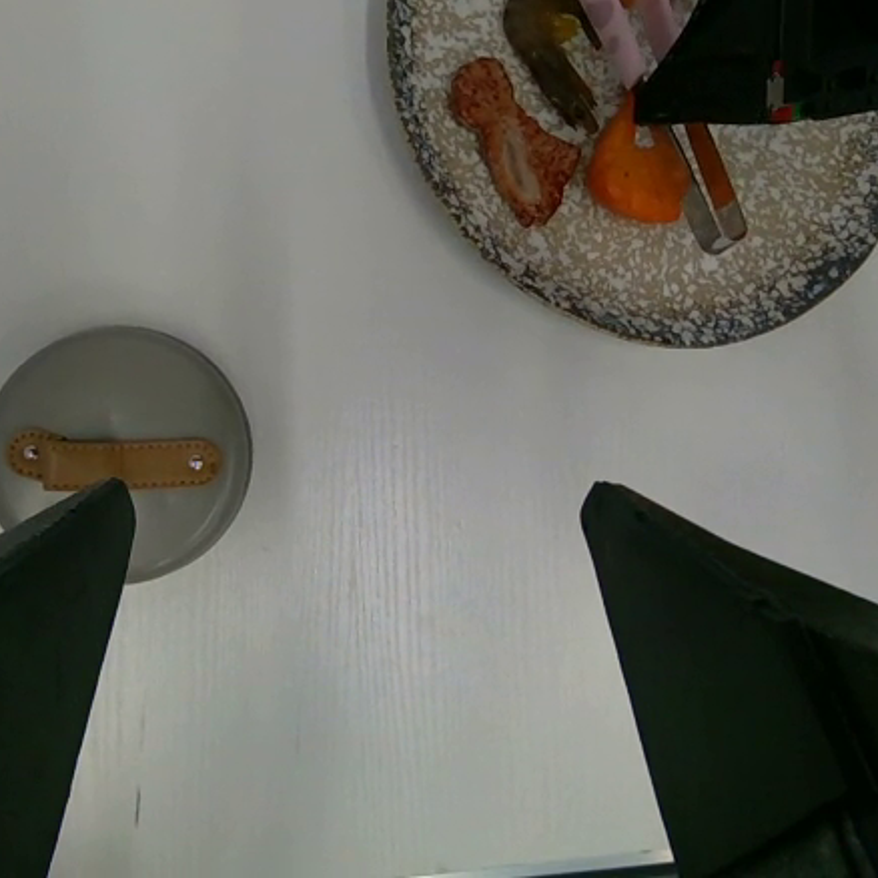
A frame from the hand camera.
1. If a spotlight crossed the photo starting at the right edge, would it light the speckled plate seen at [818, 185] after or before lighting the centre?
before
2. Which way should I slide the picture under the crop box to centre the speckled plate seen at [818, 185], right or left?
left
